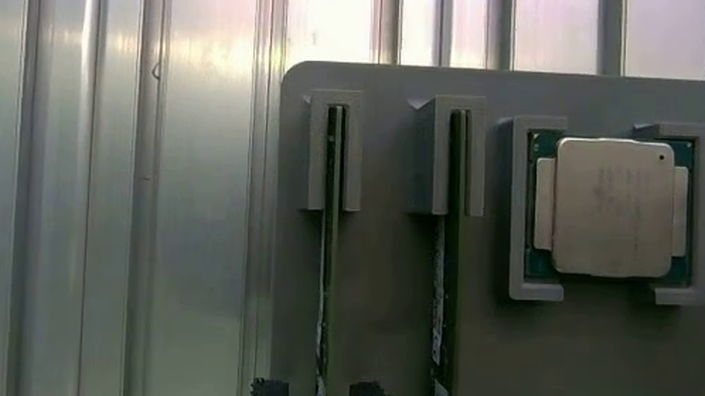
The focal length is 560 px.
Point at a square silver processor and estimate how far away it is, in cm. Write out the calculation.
Pixel: (612, 185)
Edge pixels: (605, 276), (610, 139)
Span in the image = √((610 - 605)² + (276 - 139)²) = 137 px
True span ≈ 4.3 cm
Depth = focal length · true span / span in the image = 560 · 4.3 / 137 = 17.6 cm
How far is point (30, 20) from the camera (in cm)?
19.2
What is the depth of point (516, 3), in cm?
19.5
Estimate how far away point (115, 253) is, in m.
0.189
